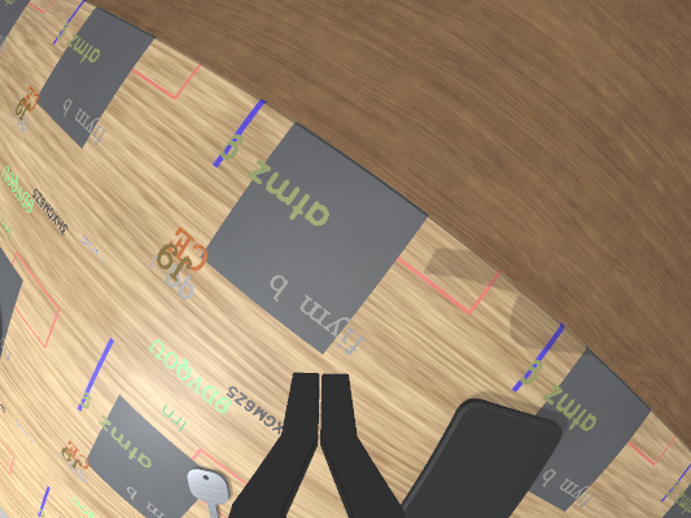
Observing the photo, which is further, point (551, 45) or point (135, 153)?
point (551, 45)

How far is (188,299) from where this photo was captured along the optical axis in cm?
18.9

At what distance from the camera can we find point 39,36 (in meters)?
0.193

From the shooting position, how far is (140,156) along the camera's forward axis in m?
0.188

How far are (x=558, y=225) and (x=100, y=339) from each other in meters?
0.850

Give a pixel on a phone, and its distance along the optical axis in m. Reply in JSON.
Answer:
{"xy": [476, 478], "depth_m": 0.173}

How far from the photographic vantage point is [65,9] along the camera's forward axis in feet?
0.622

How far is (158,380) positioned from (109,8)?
1.234m

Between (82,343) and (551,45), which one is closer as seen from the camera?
(82,343)

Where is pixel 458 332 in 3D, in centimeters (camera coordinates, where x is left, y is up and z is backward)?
(-5.7, -3.7, -17.8)

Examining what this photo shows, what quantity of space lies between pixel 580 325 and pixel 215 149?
0.872 metres

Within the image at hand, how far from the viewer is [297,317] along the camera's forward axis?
0.184 meters

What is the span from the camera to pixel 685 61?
0.673m

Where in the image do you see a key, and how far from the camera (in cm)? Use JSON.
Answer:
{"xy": [209, 488], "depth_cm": 19.2}

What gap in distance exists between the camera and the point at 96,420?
0.200 metres

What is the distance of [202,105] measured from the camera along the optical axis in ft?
0.602

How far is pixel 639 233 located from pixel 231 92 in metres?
0.969

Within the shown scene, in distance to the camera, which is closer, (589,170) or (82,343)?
(82,343)

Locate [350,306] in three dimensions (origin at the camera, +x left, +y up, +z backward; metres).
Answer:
(-0.003, -0.023, -0.182)
